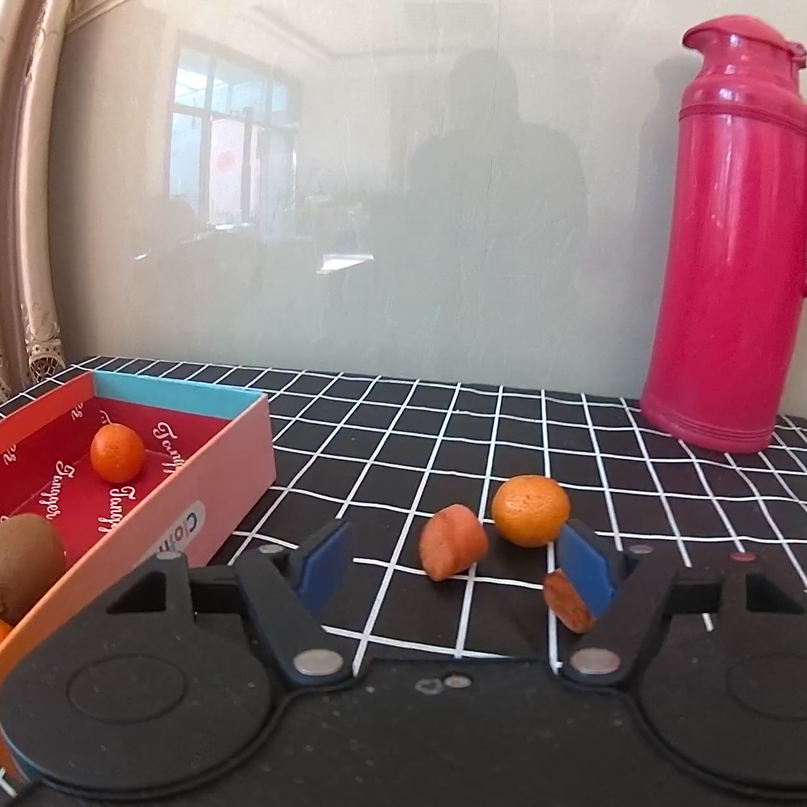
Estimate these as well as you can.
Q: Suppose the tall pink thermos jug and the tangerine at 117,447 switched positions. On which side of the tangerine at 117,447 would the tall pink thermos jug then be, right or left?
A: left
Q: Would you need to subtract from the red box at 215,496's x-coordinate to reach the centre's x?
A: no
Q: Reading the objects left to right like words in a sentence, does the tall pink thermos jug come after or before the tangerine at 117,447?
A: after
